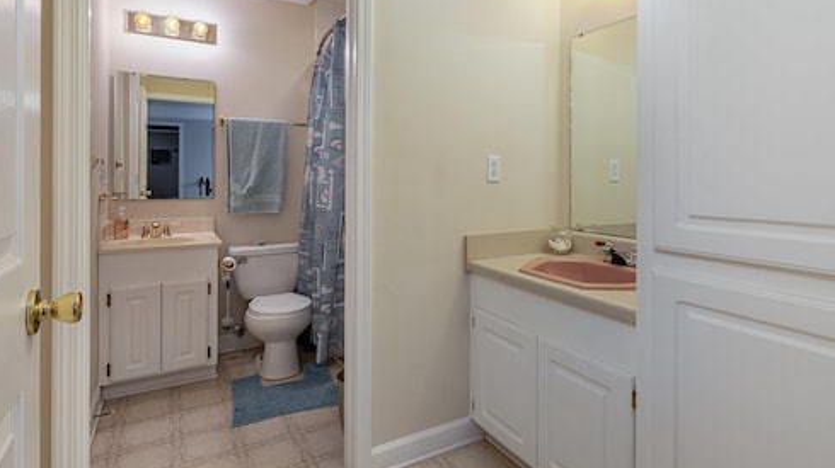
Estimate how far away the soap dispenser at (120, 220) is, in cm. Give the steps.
Opposite edges: (121, 206), (121, 239)
Actual span ≈ 20.7 cm
Apparent span = 239 − 206 = 33 px
Focal length ≈ 430 px
Distance from the camera = focal length × actual span ÷ apparent span = 430 × 20.7 ÷ 33 = 269.7 cm
